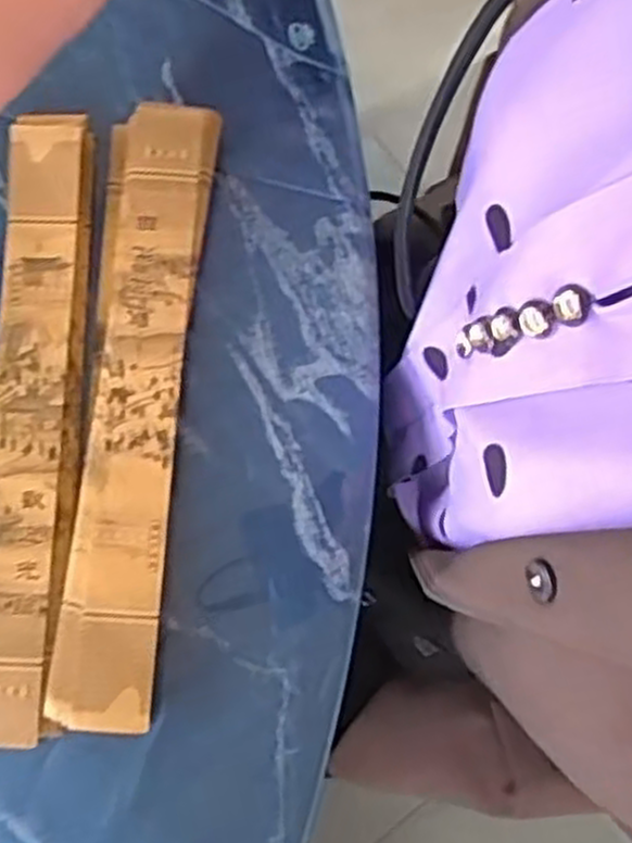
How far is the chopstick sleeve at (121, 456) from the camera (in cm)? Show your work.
Opposite edges: (170, 105), (93, 734)
Real span ~ 26.6 cm
Apparent span = sqrt((170 - 93)**2 + (734 - 105)**2) = 634 px
Focal length ~ 860 px
Distance = focal length * real span / apparent span = 860 * 26.6 / 634 = 36.1 cm
